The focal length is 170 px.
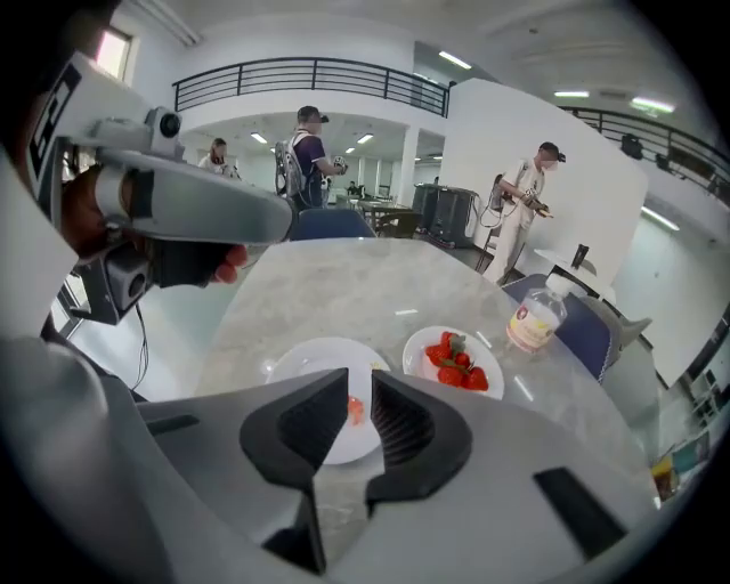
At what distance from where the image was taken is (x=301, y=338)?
0.252 meters

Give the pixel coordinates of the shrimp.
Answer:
(355, 410)

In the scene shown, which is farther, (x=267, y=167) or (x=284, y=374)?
(x=267, y=167)

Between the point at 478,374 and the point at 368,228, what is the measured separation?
729 mm

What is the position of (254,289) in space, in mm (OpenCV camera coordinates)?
(-235, 1, 342)

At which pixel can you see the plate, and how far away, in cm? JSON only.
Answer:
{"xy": [299, 368], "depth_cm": 20.8}

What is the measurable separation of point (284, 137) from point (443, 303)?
687.2 centimetres

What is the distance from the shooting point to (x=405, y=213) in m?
1.770

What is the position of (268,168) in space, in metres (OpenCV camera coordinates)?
(-3.941, -5.079, 5.848)

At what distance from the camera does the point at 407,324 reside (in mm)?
294

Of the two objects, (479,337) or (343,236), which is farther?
(343,236)

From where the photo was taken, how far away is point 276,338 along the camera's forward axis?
245 mm

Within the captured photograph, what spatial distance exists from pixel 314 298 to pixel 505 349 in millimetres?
375

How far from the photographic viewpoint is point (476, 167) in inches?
99.23

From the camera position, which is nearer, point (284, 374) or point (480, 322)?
point (284, 374)

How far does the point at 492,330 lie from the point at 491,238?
267.2 centimetres

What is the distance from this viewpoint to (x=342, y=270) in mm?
436

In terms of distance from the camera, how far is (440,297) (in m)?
0.372

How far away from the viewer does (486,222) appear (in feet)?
8.649
